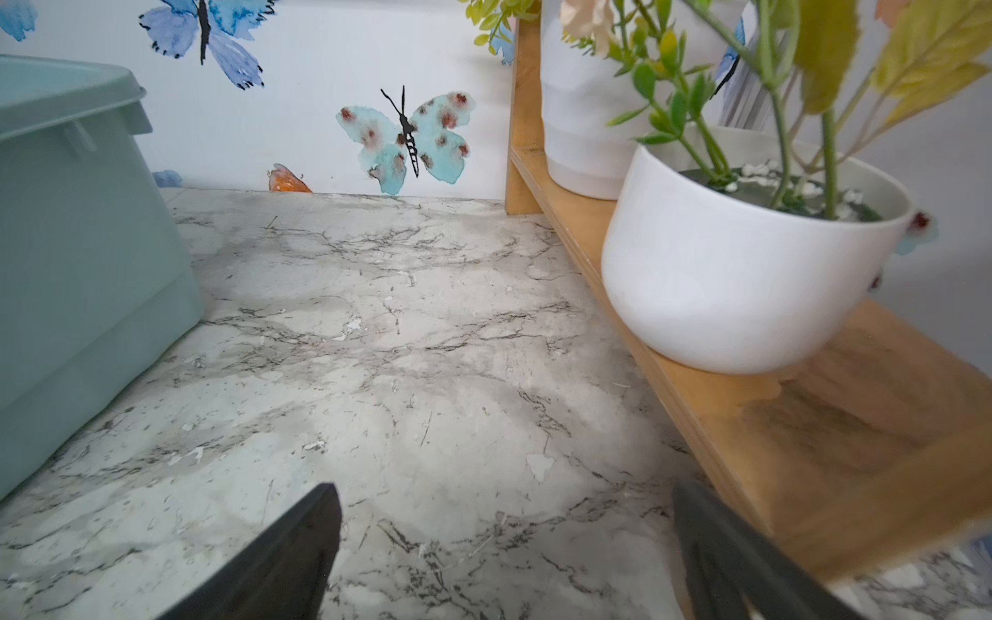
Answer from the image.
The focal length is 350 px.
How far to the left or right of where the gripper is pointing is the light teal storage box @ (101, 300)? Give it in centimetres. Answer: Left: 21.1 cm.
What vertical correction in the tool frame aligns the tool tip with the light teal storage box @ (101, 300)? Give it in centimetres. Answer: Up: 0.9 cm.
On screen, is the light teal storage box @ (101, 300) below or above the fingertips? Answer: Above.
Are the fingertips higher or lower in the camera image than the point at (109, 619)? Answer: Higher.
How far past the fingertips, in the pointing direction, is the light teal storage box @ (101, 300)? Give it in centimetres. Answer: 10.1 cm.
